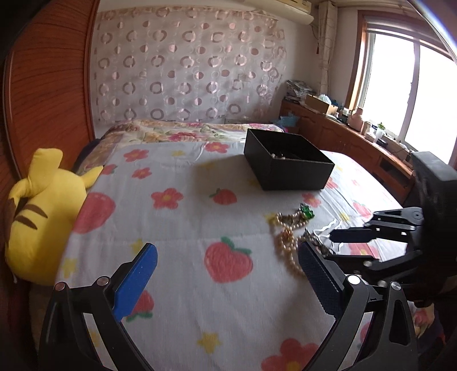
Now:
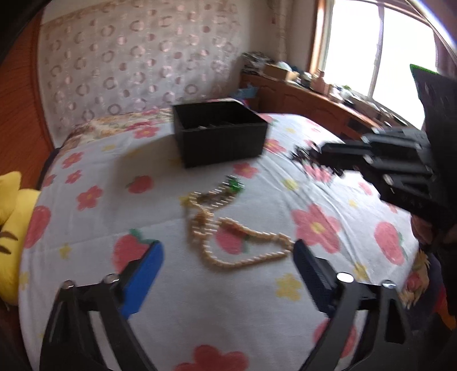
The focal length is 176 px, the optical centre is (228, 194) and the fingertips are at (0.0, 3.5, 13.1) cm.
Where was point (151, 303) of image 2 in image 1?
[247, 303]
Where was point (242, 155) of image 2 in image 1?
[309, 187]
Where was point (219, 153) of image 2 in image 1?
[293, 183]
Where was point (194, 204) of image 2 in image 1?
[280, 223]
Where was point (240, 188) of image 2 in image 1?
[312, 215]
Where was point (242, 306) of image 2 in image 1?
[318, 307]
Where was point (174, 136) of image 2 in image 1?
[245, 157]
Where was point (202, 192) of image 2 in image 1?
[283, 214]
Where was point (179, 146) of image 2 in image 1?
[256, 168]
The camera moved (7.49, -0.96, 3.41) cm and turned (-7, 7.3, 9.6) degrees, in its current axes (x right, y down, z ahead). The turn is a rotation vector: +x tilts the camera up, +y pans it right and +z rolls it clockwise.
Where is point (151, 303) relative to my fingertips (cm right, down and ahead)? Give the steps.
Same point in image 1: (247, 303)
Lens distortion: too large to triangulate
Depth: about 11.2 cm
Right of the camera: about -6.2 cm
Down from the camera: about 8.8 cm
Offset = (right, down, depth) - fingertips = (-6.2, 8.8, 11.2) - (0.0, 3.5, 13.1) = (-6.2, 5.3, -1.9) cm
Between the fingers? no
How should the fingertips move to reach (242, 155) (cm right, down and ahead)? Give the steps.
Same point in image 1: (309, 187)
Lens distortion: too large to triangulate
Depth: about 25.6 cm
Right of the camera = (x - centre x) * depth / focal length = (242 - 228) * 25.6 / 176 = 2.0 cm
Down from the camera = (y - centre y) * depth / focal length = (155 - 194) * 25.6 / 176 = -5.7 cm
Offset = (right, down, depth) - fingertips = (2.0, -5.7, 25.6) - (0.0, 3.5, 13.1) = (2.0, -9.2, 12.5) cm
Between the fingers? no
